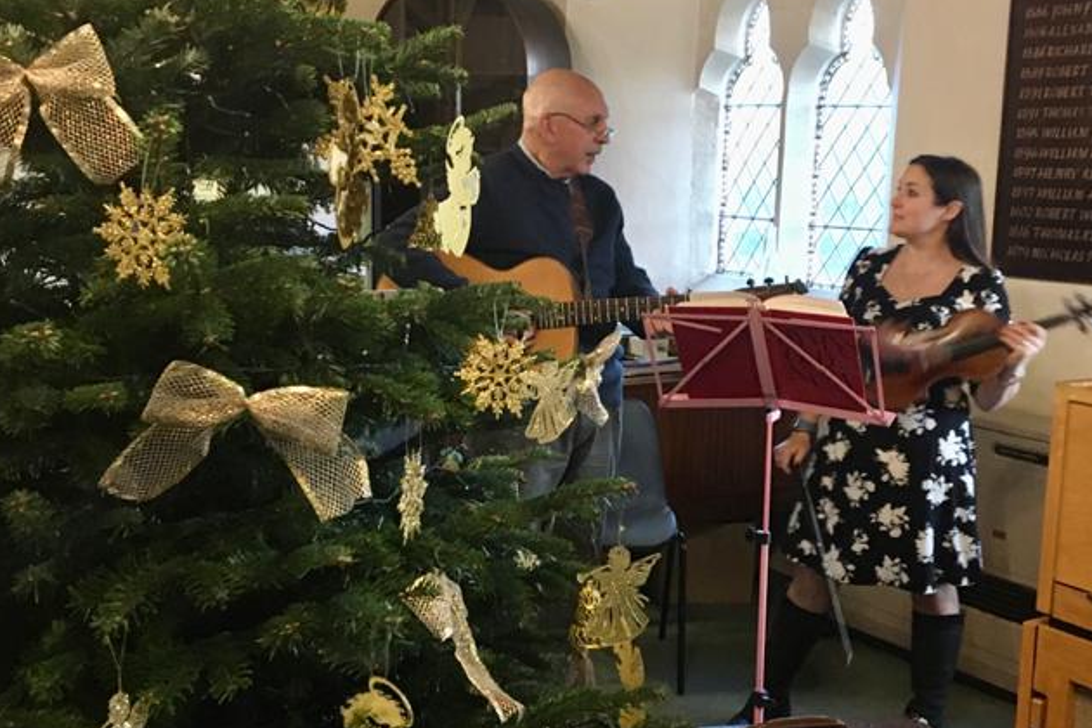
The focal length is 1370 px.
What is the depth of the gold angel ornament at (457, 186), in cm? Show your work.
Edges: (464, 119), (442, 252)
Physical size: about 13.8 cm
Apparent size = sqrt((464 - 442)^2 + (252 - 119)^2) = 135 px
Depth = focal length * physical size / apparent size = 1370 * 13.8 / 135 = 140.0 cm
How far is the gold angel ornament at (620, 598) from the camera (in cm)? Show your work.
Edges: (615, 547), (615, 650)
Physical size: about 11.5 cm
Apparent size = 650 - 547 = 103 px
Depth = focal length * physical size / apparent size = 1370 * 11.5 / 103 = 153.0 cm
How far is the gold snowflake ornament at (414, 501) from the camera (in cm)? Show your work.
Edges: (417, 451), (407, 540)
Physical size: about 8.3 cm
Apparent size = sqrt((417 - 407)^2 + (540 - 451)^2) = 90 px
Depth = focal length * physical size / apparent size = 1370 * 8.3 / 90 = 126.3 cm
